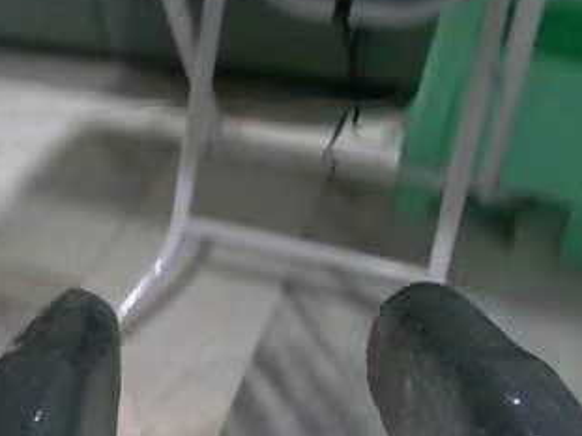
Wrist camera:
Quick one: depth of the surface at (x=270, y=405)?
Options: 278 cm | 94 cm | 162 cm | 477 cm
94 cm

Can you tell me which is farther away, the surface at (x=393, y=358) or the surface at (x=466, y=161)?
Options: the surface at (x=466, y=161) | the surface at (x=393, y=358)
the surface at (x=466, y=161)

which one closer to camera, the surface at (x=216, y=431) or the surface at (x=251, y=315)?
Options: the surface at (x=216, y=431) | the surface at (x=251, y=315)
the surface at (x=216, y=431)

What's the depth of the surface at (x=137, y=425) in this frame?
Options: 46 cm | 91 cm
91 cm

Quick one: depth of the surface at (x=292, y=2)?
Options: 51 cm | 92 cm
92 cm

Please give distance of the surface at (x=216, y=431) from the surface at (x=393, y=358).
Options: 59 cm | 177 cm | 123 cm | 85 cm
85 cm

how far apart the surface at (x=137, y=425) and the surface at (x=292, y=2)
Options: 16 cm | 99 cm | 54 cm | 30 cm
54 cm

